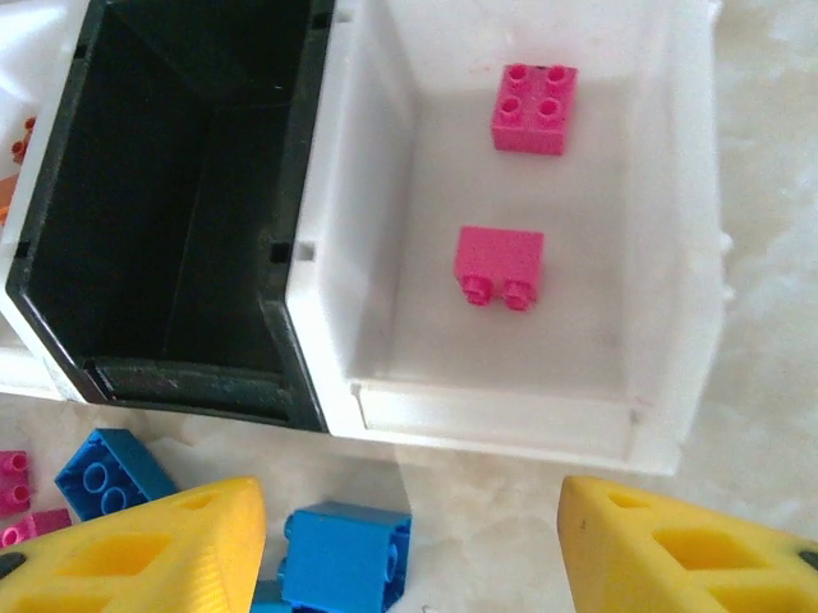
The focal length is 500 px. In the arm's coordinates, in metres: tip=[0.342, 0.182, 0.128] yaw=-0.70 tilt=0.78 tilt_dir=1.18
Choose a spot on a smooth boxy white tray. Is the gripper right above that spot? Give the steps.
Smooth boxy white tray: pixel (511, 428)
Spot straight below the gripper: (495, 477)
Error right in the picture ~ 0.011 m
Error up in the picture ~ 0.017 m
Picture right, in the arm's axes = (cos(yaw), sin(yaw)) = (cos(-0.70), sin(-0.70)) = (0.765, -0.644)
Picture up, in the arm's axes = (-sin(yaw), cos(yaw)) = (0.644, 0.765)
Move = error right * picture right + error up * picture up = 0.011 * (0.765, -0.644) + 0.017 * (0.644, 0.765) = (0.019, 0.006) m
Goal = tip + move = (0.342, 0.182) + (0.019, 0.006) = (0.361, 0.188) m
Length of the move = sqrt(0.019**2 + 0.006**2) = 0.01992 m
Lined up (within 0.02 m)? 0.01992 < 0.02, so yes
